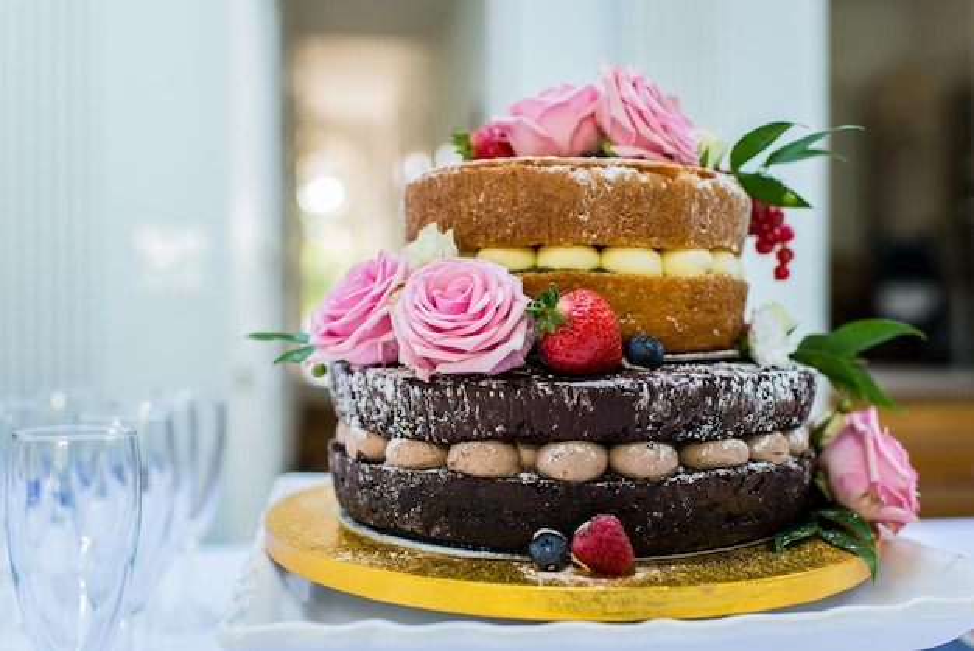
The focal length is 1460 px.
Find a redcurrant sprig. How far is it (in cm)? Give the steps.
Pixel: (772, 235)
Endpoints: (760, 201), (788, 276)
Size in pixels = √((788 − 760)² + (276 − 201)²) = 80 px
Actual size ≈ 4.0 cm
Depth = focal length × actual size / size in pixels = 1460 × 4.0 / 80 = 73.0 cm
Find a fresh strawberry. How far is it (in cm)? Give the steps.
Pixel: (576, 332)
Endpoints: (537, 298), (616, 366)
Size in pixels = √((616 − 537)² + (366 − 298)²) = 104 px
Actual size ≈ 4.4 cm
Depth = focal length × actual size / size in pixels = 1460 × 4.4 / 104 = 61.8 cm
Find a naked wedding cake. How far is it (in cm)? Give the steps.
Pixel: (571, 344)
Endpoints: (333, 480), (809, 144)
Size in pixels = √((809 − 333)² + (480 − 144)²) = 583 px
Actual size ≈ 25.8 cm
Depth = focal length × actual size / size in pixels = 1460 × 25.8 / 583 = 64.6 cm
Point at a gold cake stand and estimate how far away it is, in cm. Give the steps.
Pixel: (536, 591)
Endpoints: (269, 553), (867, 577)
Size in pixels = √((867 − 269)² + (577 − 553)²) = 598 px
Actual size ≈ 23.9 cm
Depth = focal length × actual size / size in pixels = 1460 × 23.9 / 598 = 58.4 cm
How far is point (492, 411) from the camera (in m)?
0.62
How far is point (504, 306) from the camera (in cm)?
60.8
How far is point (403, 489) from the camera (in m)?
0.64
